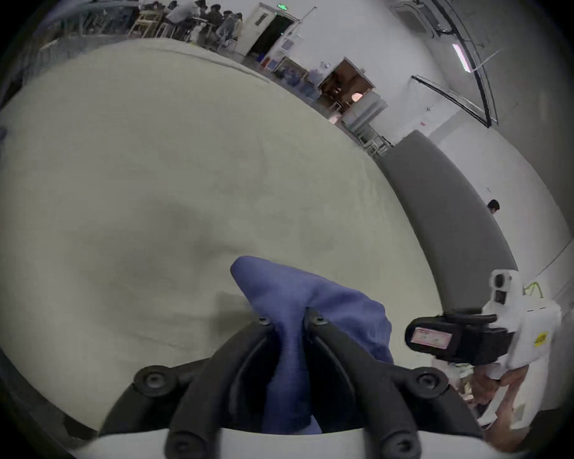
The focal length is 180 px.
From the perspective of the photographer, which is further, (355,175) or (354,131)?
(354,131)

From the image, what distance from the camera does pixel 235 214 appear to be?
0.768 feet

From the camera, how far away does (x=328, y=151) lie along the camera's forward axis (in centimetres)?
64.2

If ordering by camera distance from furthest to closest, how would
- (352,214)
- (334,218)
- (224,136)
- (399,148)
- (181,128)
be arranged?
(399,148) → (352,214) → (334,218) → (224,136) → (181,128)

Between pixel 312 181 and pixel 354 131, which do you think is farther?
pixel 354 131

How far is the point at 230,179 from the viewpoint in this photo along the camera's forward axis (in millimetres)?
261

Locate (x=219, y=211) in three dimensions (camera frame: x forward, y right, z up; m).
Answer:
(0.222, -0.087, 0.024)

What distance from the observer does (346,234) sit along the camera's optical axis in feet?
1.264

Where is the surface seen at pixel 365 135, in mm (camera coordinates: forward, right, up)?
(6079, 3118, 3745)

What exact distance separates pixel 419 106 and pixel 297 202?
30.732ft

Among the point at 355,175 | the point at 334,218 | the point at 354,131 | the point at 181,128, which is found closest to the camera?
the point at 181,128

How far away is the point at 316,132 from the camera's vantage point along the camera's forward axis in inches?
27.63

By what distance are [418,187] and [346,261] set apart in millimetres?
1092

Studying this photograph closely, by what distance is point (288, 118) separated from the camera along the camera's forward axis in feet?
1.921

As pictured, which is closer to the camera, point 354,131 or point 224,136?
point 224,136

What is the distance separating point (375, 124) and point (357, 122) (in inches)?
67.86

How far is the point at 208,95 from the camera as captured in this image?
357mm

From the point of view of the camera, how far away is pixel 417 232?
943mm

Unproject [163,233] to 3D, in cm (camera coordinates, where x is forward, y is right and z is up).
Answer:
(16.3, -13.2, -0.4)

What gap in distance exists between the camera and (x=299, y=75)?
4.457m

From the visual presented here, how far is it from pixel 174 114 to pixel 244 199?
235 millimetres

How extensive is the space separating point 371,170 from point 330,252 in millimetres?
917

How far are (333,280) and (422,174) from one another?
4.003ft
